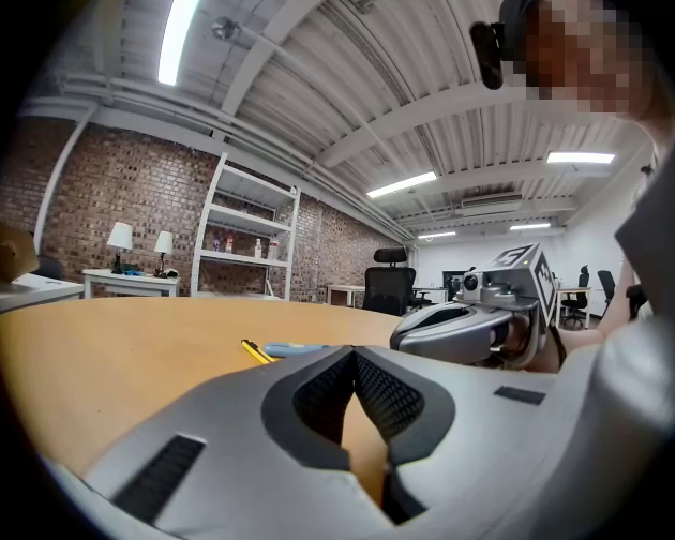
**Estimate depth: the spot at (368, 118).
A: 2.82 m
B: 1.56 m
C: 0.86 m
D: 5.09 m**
B: 1.56 m

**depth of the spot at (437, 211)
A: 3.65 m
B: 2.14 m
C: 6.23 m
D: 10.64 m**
A: 3.65 m

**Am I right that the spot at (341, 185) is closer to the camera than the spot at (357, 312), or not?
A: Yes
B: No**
B: No

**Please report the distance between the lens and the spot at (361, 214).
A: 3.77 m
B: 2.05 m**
A: 3.77 m

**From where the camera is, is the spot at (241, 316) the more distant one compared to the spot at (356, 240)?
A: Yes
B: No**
B: No

